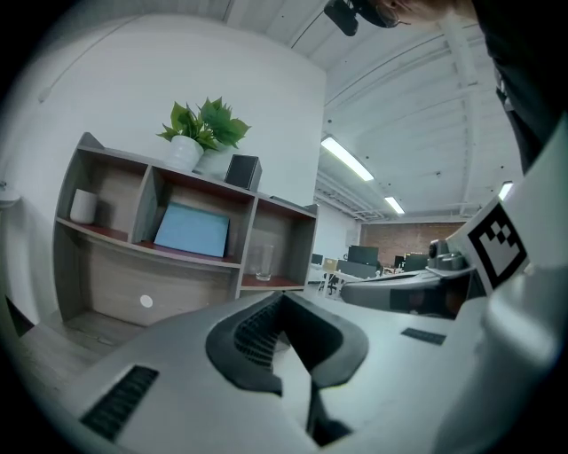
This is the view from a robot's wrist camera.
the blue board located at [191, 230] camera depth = 36.9 centimetres
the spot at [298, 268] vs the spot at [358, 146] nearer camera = the spot at [298, 268]
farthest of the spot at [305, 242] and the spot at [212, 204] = the spot at [305, 242]
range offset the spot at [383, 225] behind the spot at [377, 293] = 426.1 centimetres
